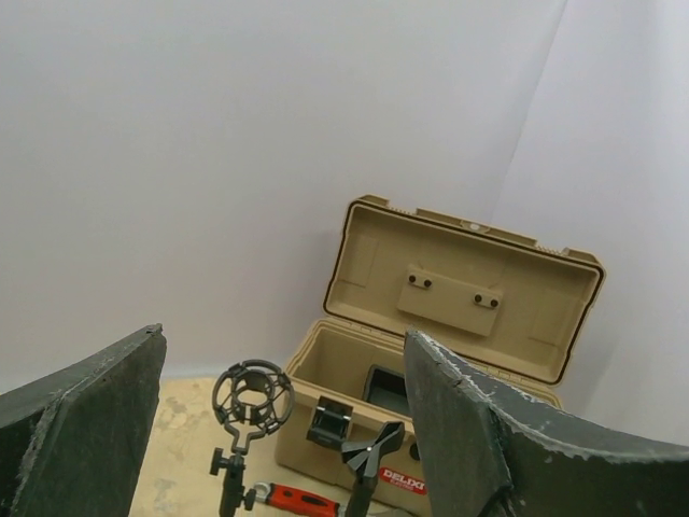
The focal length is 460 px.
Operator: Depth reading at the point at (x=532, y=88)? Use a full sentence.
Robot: The camera's distance to the point at (x=532, y=88) comes out to 1064 mm.
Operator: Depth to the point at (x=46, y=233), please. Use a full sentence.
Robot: The z-distance from the camera to the point at (x=46, y=233) is 695 mm.
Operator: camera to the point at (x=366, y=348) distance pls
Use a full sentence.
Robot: Judging by eye, the point at (x=366, y=348) is 861 mm from the camera.
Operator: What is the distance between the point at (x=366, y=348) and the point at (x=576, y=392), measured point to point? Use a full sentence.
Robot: From the point at (x=366, y=348) to the point at (x=576, y=392) it is 455 mm.
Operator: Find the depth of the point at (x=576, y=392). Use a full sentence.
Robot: The point at (x=576, y=392) lies at roughly 968 mm from the camera.
